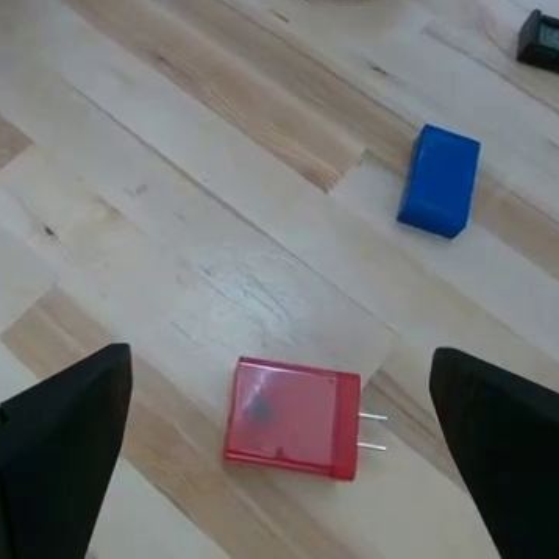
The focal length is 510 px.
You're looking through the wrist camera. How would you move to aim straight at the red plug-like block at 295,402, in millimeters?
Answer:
15 mm right, 71 mm down
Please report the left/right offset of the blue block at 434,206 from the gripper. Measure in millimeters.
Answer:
97 mm right
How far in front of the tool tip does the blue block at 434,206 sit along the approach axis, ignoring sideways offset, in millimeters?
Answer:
178 mm
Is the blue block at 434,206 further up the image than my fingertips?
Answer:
yes
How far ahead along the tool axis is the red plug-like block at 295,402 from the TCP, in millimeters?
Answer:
91 mm
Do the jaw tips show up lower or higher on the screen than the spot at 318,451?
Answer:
higher
